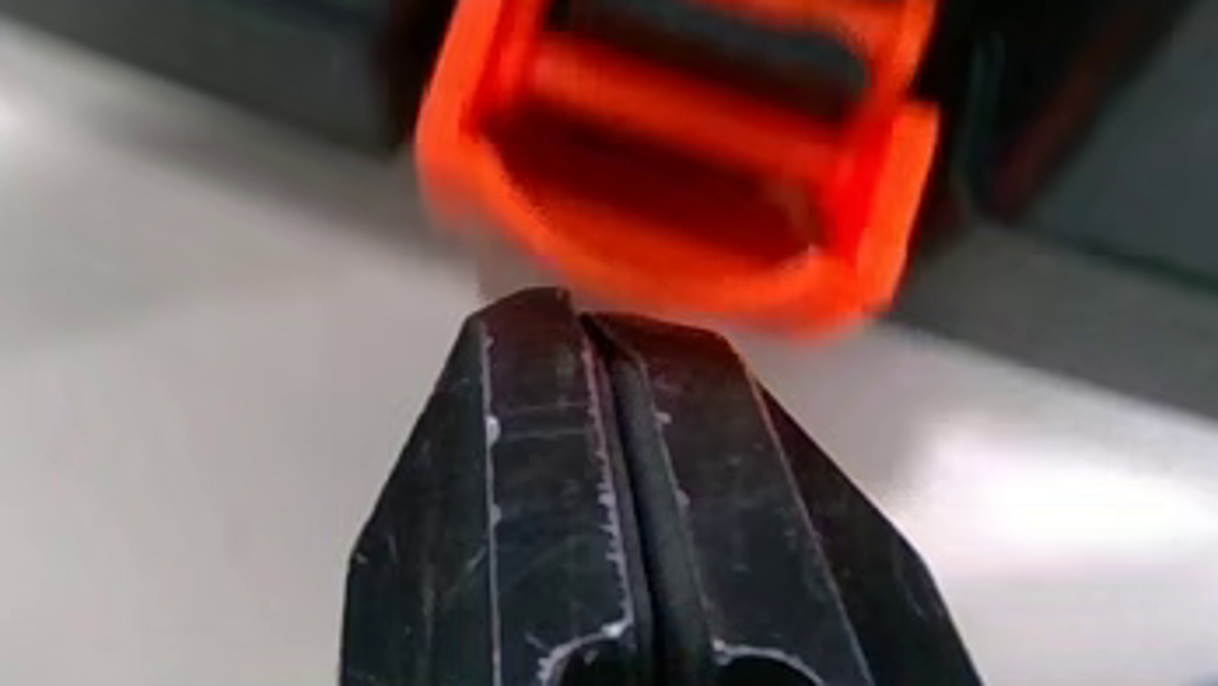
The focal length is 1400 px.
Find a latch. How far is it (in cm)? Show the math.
Position in the image: (680, 113)
Endpoints: (441, 40), (922, 190)
Apparent size = √((922 - 441)² + (190 - 40)²) = 504 px
Actual size ≈ 2.8 cm
Depth = focal length · actual size / apparent size = 1400 · 2.8 / 504 = 7.8 cm
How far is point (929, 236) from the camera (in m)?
0.09
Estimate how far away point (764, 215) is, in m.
0.08
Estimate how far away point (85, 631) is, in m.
0.10
